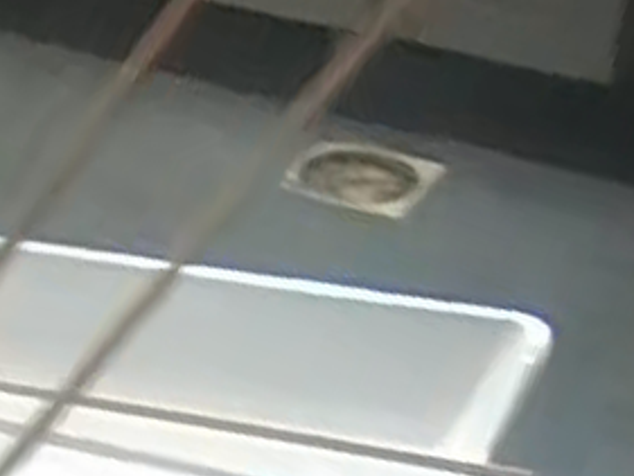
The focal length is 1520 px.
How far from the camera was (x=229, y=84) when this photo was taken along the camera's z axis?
2366mm

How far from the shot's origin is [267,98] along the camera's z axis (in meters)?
2.46

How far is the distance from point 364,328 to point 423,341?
2.5 cm

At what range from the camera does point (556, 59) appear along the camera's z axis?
8.811 ft

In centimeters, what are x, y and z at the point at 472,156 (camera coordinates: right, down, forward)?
(25.0, -13.1, 247.5)

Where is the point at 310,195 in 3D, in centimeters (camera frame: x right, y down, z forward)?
(-1.1, -6.6, 232.6)

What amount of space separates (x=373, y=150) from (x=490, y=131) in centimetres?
24.4

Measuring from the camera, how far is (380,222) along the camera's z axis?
7.393 feet

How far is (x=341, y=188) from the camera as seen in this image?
2.24 meters

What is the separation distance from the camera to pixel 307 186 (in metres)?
2.32

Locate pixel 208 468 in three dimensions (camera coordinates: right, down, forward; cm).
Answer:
(-4.4, 9.3, 61.3)

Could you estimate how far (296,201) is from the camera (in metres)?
2.43

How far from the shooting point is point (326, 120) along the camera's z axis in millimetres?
2305

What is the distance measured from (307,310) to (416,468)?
93mm

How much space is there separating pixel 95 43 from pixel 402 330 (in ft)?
6.75

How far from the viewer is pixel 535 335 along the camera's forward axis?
2.085ft
